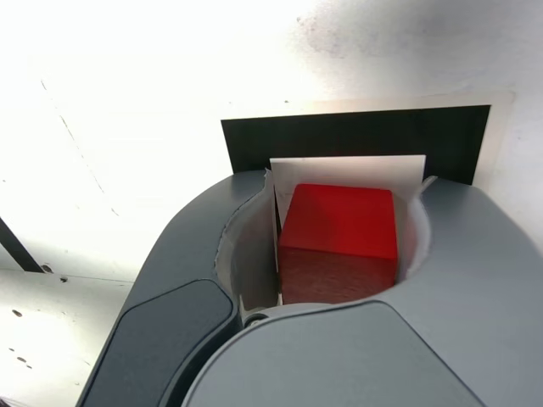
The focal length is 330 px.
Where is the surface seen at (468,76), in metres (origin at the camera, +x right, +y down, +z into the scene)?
(0.065, -0.041, 0.106)

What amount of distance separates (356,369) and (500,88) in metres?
0.103

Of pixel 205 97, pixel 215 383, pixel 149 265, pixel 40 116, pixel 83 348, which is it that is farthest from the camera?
pixel 83 348

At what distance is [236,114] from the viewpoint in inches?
5.24

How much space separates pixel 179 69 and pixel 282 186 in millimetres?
63

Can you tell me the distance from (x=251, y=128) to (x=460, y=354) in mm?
106

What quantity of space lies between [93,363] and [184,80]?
0.324m

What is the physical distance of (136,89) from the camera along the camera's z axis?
0.448ft

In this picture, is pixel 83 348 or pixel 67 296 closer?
pixel 67 296

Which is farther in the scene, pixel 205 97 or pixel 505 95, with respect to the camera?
pixel 205 97

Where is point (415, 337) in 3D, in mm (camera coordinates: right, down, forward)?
(25, 23, 55)

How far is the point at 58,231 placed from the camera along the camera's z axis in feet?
0.684

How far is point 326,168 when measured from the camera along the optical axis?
0.138 metres

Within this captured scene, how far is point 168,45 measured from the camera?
12.3 centimetres

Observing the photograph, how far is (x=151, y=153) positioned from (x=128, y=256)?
8.4 centimetres

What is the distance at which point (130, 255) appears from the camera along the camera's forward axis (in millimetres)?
206

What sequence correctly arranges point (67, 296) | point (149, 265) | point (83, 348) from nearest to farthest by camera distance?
1. point (149, 265)
2. point (67, 296)
3. point (83, 348)

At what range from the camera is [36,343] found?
13.16 inches

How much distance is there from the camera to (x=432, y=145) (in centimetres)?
12.2

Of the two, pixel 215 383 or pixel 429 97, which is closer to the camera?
pixel 215 383

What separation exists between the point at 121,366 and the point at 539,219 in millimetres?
153

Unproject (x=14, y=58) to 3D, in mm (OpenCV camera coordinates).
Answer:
(-109, -63, 141)

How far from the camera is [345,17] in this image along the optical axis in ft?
0.342
